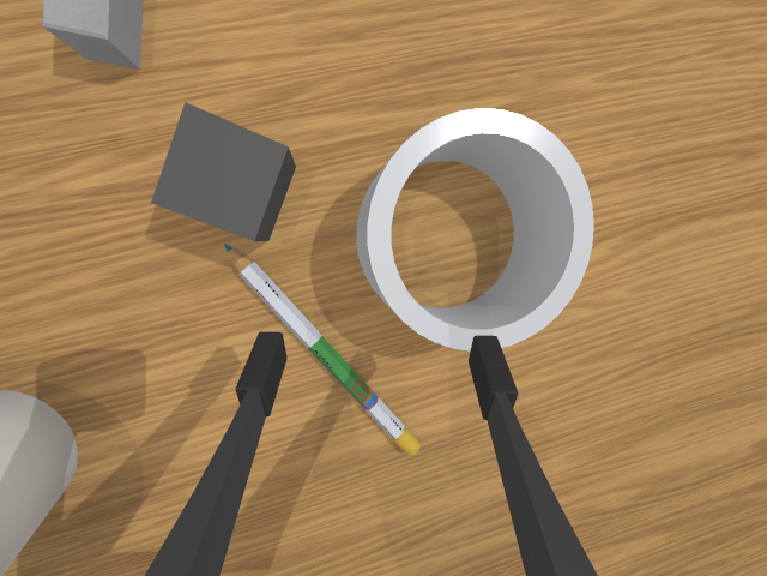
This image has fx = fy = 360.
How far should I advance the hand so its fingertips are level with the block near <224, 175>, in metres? It's 0.043 m.
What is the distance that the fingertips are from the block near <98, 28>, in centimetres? 15.3 cm, roughly.
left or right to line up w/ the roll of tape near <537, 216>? For the roll of tape near <537, 216>, it's right.
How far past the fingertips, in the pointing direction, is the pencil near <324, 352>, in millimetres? About 37 mm, forward only.
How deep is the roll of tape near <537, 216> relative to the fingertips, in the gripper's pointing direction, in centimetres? It's 6.9 cm.
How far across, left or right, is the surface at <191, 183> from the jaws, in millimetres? Maybe 68 mm to the left.
